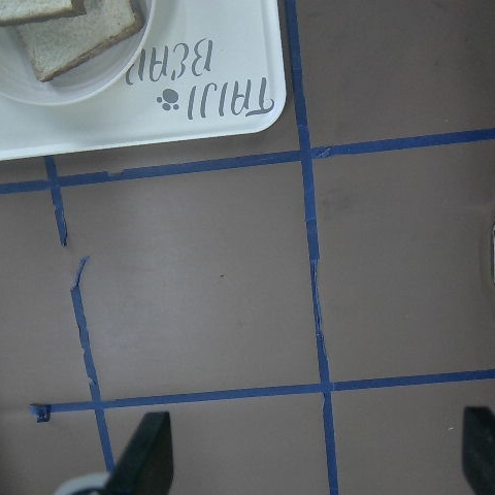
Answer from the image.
Q: if the hand moves 170 mm straight ahead, does it still fall short of the bread located at <62, 43>
Answer yes or no.
A: yes
Q: How far must the end effector travel sideways and vertically to aim directly at the bread located at <62, 43>? (in mm) Tell me briefly.
A: Shift it 201 mm to the left and 205 mm up.
